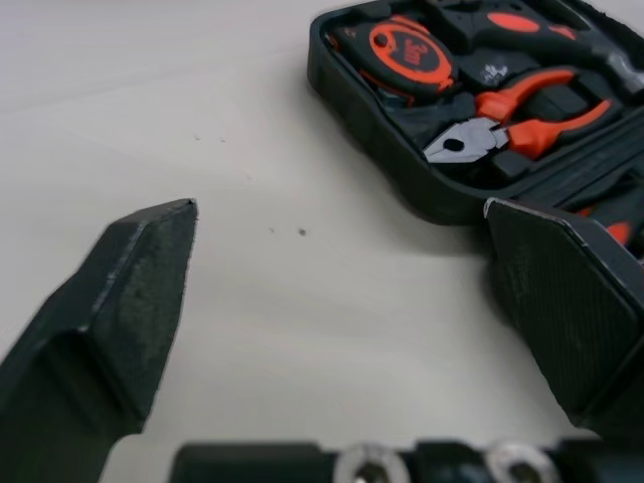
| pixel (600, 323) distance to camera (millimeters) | 61 |
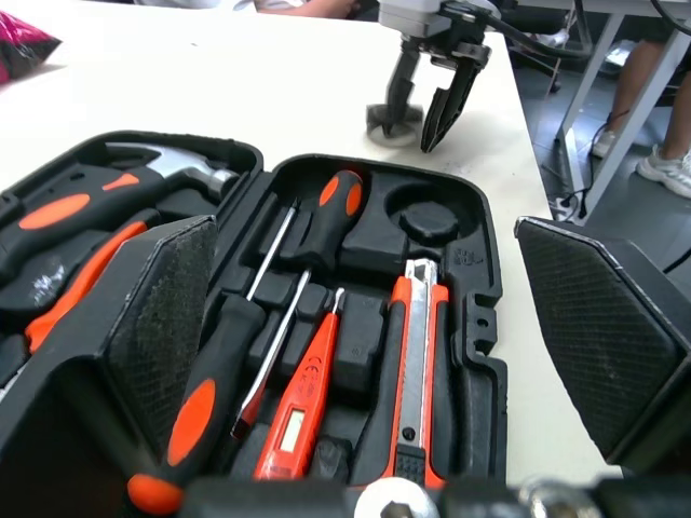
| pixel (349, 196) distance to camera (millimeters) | 274 |
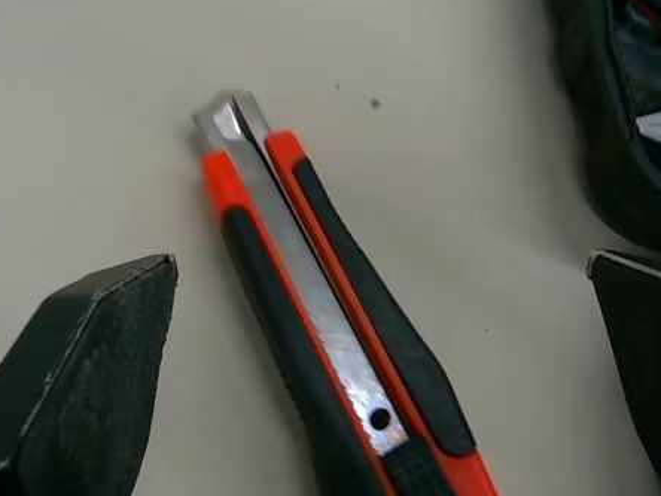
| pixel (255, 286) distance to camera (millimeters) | 142 |
